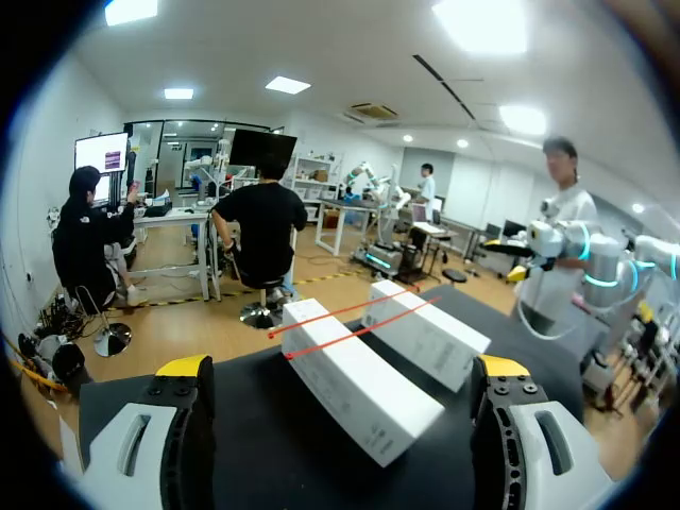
Operator: I want to know how far the point at [295, 189] is from the point at [155, 289]. Report lengths in metres. Leave out the unit.
Robot: 3.44
Operator: Which is closer to where the photo was taken from, the point at [155, 289] or the point at [318, 256]?
Robot: point at [155, 289]
Operator: Looking at this photo, what's the depth of the point at [364, 326], in metres? Leave out the unit.
Robot: 0.52
Operator: What's the distance between the point at [386, 72] and the point at [445, 406], in metres? Leave out the unit.
Robot: 3.12
Operator: Tell me if the point at [381, 130] is farther away than the point at [445, 406]. Yes or no?
Robot: Yes
